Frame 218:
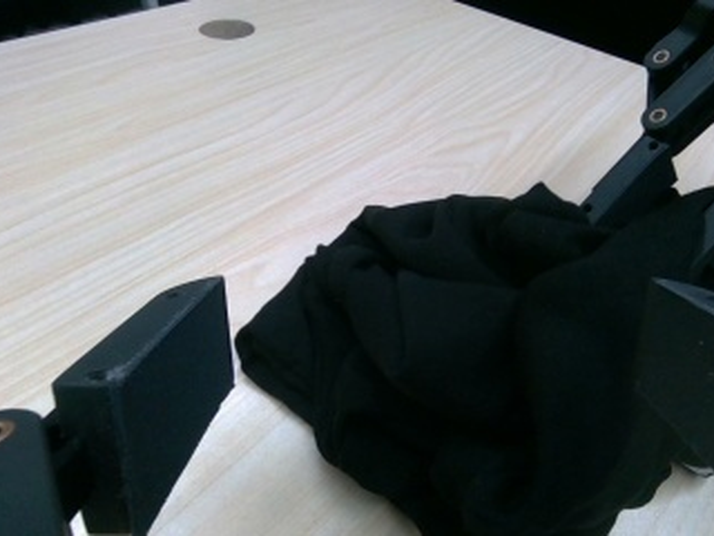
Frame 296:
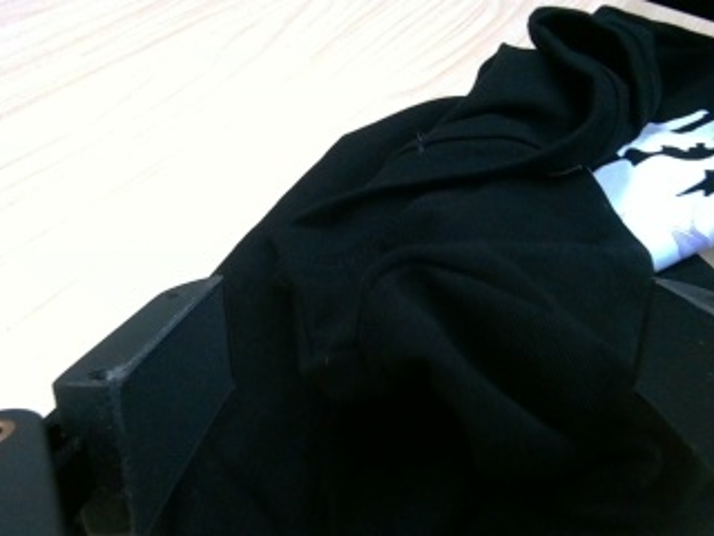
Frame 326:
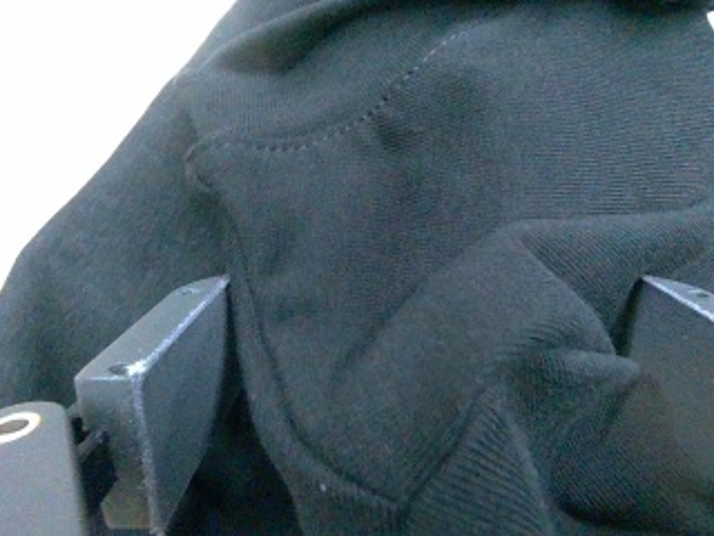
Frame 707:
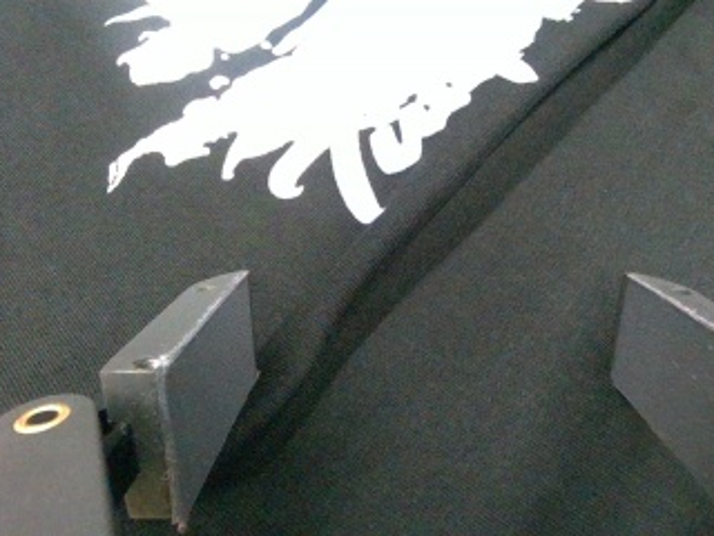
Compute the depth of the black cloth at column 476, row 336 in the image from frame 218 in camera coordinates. 0.129 m
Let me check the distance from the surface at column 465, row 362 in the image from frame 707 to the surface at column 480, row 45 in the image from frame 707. 0.110 m
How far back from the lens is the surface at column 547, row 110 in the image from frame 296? 0.173 m
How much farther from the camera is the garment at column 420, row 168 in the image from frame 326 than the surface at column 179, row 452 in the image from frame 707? 0.042 m
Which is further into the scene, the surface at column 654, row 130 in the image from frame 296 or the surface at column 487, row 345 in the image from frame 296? The surface at column 654, row 130 in the image from frame 296
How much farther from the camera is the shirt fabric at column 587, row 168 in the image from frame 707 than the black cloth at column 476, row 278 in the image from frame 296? 0.024 m
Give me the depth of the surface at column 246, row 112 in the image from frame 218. 0.355 m
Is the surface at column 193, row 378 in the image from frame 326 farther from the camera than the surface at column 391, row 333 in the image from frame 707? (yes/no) No
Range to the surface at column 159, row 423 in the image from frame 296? 0.073 m
